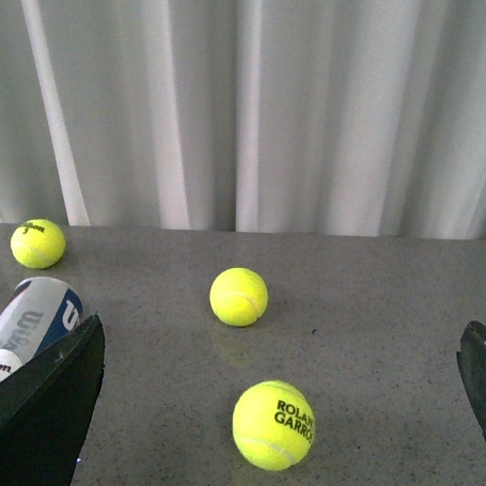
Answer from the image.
- gripper-frame offset to the tennis can at (15, 336) (metres; use signs: + is right and down and forward): (-0.215, +0.206, +0.213)
